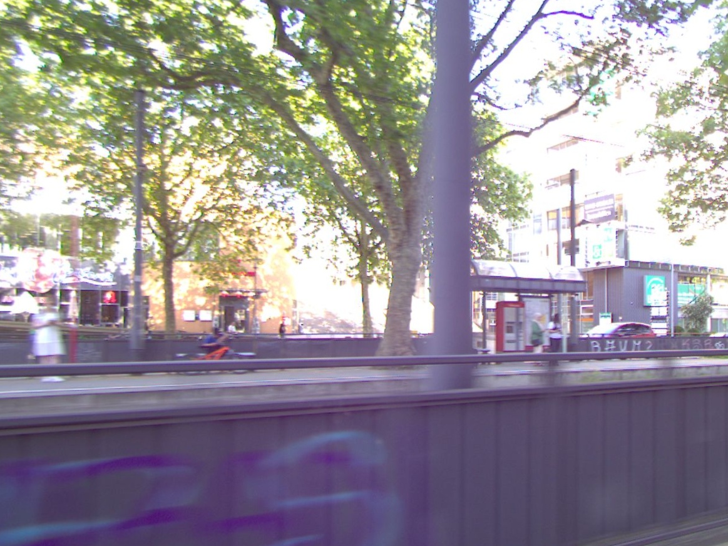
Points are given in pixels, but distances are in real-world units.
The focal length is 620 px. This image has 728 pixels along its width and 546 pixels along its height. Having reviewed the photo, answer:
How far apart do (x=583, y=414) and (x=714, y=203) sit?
2746cm

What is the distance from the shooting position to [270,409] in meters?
10.4

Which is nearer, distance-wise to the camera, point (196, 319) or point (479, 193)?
point (479, 193)

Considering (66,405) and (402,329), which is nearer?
(66,405)

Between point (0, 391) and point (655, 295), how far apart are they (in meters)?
43.7

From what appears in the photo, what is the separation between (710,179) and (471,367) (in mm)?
29892

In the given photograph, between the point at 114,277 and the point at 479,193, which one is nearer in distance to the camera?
the point at 479,193

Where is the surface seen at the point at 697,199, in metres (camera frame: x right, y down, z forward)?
(16.43, -3.54, 28.80)

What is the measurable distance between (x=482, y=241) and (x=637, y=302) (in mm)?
55433

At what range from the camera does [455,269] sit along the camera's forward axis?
2544 mm

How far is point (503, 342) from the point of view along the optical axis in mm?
19332

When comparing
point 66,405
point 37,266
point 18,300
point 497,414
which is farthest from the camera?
point 37,266

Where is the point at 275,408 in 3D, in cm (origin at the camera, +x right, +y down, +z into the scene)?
(-151, 225, 1083)

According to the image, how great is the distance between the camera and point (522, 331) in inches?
792

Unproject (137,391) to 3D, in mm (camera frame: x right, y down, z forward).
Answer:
(-3788, 1950, 10942)

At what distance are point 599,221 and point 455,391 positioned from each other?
54.0 metres

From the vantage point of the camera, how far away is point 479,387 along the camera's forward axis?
106 inches

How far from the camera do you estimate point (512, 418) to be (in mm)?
9147

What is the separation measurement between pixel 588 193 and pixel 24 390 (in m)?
51.8

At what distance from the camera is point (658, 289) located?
43.9 m

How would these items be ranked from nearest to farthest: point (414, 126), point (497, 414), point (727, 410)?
1. point (414, 126)
2. point (727, 410)
3. point (497, 414)

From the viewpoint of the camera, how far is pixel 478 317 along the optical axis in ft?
8.14

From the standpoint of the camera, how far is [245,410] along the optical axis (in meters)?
10.4
